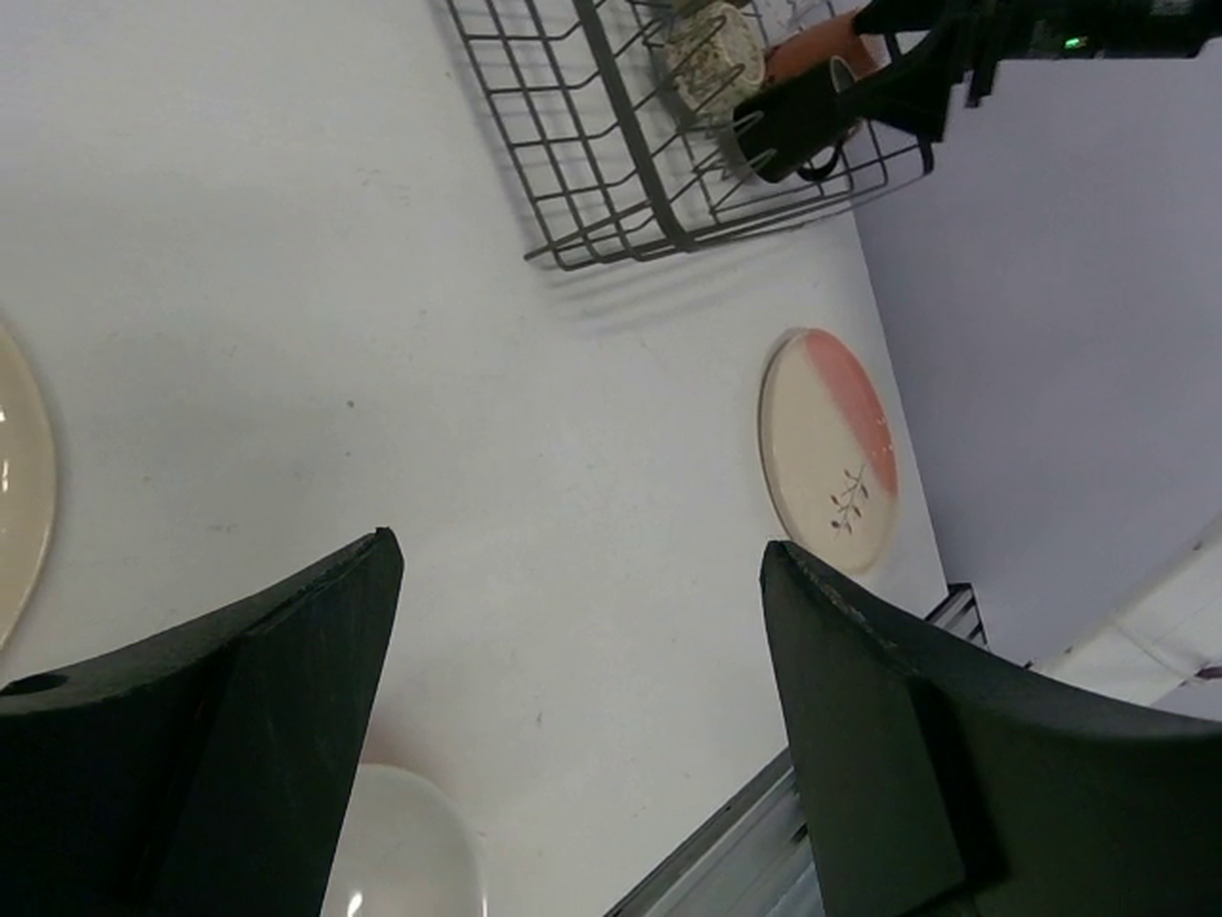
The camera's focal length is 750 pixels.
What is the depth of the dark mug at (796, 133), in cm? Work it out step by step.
True size: about 7.6 cm
Edge pixels: (745, 160), (840, 111)
Size in the image = sqrt((840 - 745)^2 + (160 - 111)^2) = 107 px
Depth = focal length * true size / size in the image = 750 * 7.6 / 107 = 53.3 cm
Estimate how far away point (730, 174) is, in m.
0.593
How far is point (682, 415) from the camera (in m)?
0.500
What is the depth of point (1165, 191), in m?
0.634
